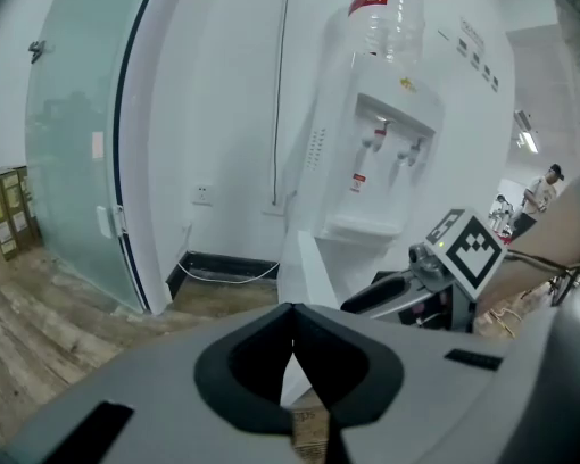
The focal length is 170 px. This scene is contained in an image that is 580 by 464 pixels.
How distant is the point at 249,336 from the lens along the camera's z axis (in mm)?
72

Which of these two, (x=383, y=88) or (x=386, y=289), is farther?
(x=383, y=88)

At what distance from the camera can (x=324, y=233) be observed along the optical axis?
42.5 centimetres

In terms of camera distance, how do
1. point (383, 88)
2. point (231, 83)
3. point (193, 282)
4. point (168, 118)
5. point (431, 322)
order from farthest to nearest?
point (193, 282)
point (231, 83)
point (168, 118)
point (383, 88)
point (431, 322)

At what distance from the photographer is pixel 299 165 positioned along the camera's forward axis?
1.971ft

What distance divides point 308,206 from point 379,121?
0.280 metres

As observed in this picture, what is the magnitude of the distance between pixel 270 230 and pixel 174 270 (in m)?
0.424

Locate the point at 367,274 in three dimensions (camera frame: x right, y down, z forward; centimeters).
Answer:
(28.5, 15.8, 59.4)

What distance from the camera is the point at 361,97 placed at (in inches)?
11.47

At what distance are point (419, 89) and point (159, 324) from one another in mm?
1043

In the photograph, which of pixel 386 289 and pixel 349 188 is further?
pixel 349 188

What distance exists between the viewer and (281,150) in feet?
1.878

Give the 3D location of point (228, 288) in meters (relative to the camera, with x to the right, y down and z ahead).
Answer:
(-0.270, 0.250, 0.713)

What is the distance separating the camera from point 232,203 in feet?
2.108

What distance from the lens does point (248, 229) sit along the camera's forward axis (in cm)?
70.2

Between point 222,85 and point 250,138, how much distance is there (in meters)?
0.212

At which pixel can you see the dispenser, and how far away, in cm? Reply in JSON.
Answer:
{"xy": [380, 159], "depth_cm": 38.7}

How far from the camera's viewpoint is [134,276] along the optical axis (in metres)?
0.416
